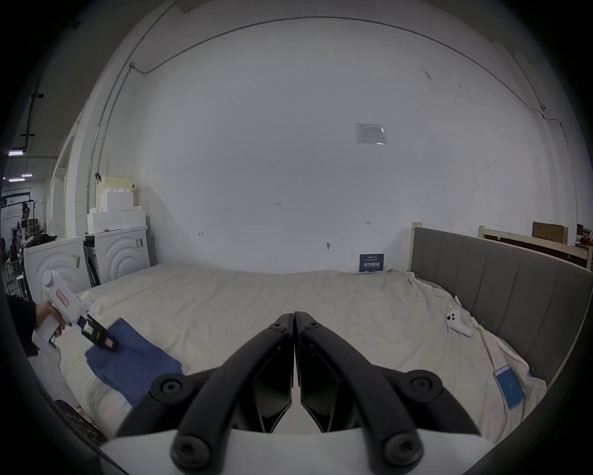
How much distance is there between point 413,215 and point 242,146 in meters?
1.34

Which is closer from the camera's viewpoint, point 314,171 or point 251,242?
point 314,171

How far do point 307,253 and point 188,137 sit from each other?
1406 millimetres

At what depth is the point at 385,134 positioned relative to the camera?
3.365 ft

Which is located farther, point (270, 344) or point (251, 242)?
point (251, 242)

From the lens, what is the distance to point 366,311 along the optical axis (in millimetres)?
622

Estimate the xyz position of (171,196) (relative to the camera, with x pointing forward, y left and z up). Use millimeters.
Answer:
(1267, 1110, 366)

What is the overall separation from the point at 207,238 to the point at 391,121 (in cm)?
168.4

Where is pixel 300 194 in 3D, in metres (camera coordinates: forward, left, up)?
(1.153, -0.020, 0.295)

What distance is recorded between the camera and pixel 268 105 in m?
1.07

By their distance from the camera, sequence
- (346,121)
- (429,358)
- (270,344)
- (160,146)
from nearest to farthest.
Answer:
(270,344)
(429,358)
(346,121)
(160,146)

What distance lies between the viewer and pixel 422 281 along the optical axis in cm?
77.6

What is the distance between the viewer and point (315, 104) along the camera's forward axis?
104.4 cm

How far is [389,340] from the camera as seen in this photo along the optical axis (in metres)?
0.44

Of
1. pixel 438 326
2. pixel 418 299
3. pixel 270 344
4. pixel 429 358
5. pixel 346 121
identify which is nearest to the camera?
pixel 270 344

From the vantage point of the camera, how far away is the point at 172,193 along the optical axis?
49.65 inches

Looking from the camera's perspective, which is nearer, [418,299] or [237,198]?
[418,299]

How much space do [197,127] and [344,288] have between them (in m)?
1.65

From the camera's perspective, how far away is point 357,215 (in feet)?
3.72

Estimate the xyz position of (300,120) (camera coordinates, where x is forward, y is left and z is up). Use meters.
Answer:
(1.075, -0.026, 0.841)

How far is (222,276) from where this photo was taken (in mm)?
1081

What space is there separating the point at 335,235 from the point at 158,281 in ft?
3.96

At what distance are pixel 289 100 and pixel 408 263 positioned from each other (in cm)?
149.4
